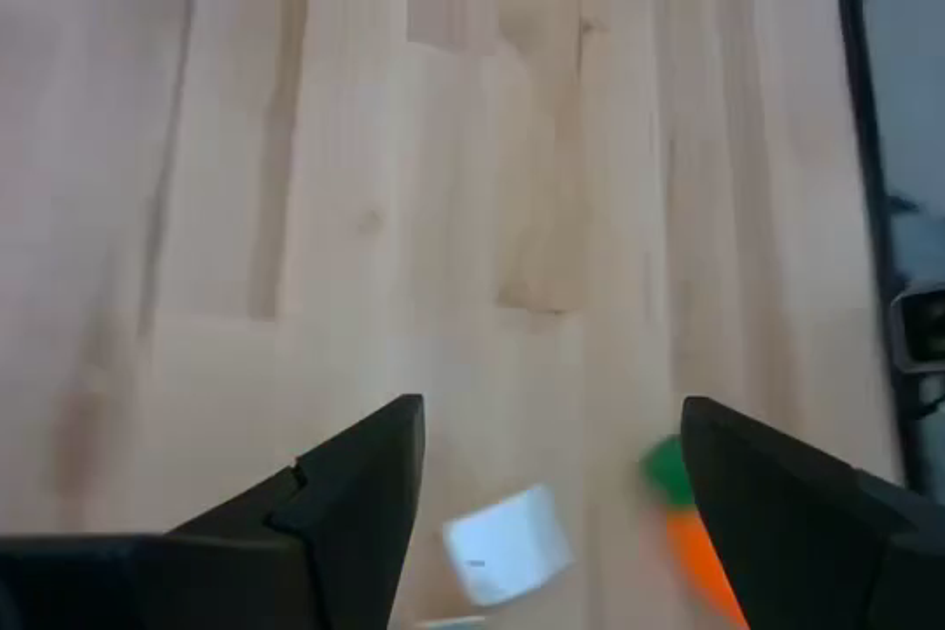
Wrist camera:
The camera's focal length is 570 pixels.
- Does the small white cube located at (508, 538) have a width larger than 0.03 meters? Answer yes or no.
- yes
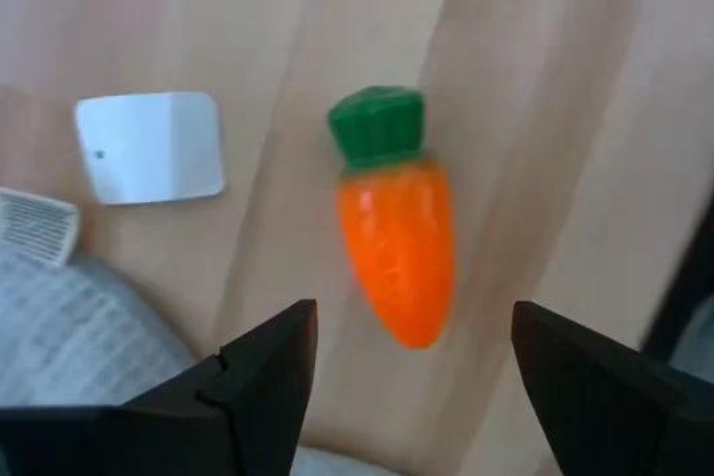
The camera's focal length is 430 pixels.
- Does the small white card located at (150, 146) have a width larger than 0.06 meters? Answer yes or no.
- no
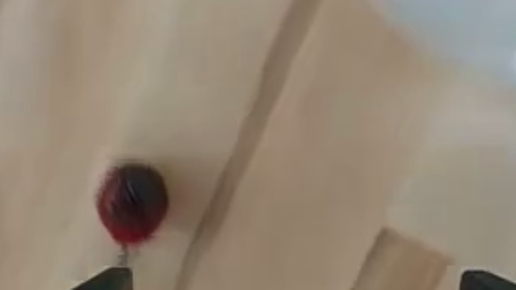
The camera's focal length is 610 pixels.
- Does the tiny dark red berry located at (129, 199) have a width larger than 0.05 meters? Answer yes or no.
- no
